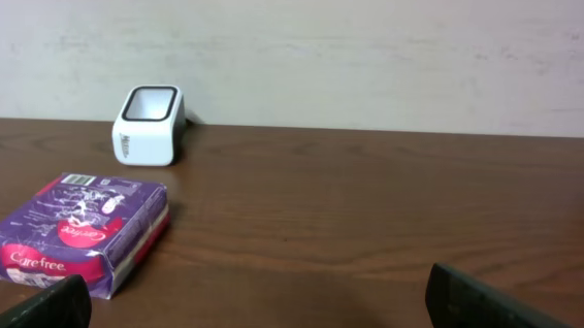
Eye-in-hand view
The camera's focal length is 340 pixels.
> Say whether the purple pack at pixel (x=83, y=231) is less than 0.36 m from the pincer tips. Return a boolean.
True
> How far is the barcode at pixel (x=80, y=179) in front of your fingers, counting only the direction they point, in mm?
244
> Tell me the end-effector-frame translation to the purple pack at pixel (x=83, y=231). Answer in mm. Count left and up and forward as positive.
(+142, -86, +164)
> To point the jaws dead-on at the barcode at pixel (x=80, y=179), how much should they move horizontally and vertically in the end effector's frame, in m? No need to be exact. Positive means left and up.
(+0.18, -0.08)
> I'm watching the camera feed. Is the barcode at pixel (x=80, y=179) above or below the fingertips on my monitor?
Above
